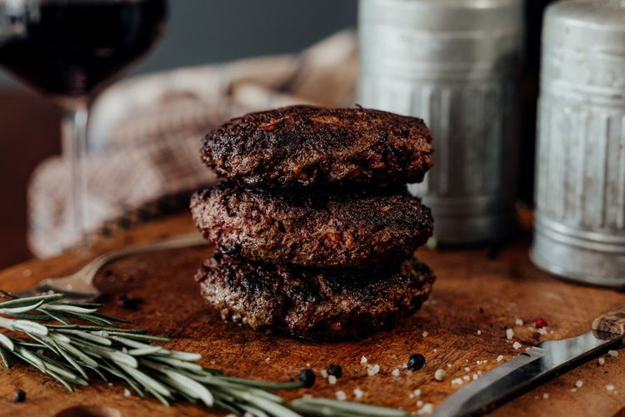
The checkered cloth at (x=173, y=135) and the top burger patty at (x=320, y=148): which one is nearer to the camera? For the checkered cloth at (x=173, y=135) versus the top burger patty at (x=320, y=148), closer to the camera is the top burger patty.
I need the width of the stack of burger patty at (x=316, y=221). Width-wise, the stack of burger patty at (x=316, y=221) comes in at 0.099 m.
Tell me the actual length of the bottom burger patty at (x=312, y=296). A ruler laid along the bottom burger patty at (x=312, y=296) would read about 0.086 m.
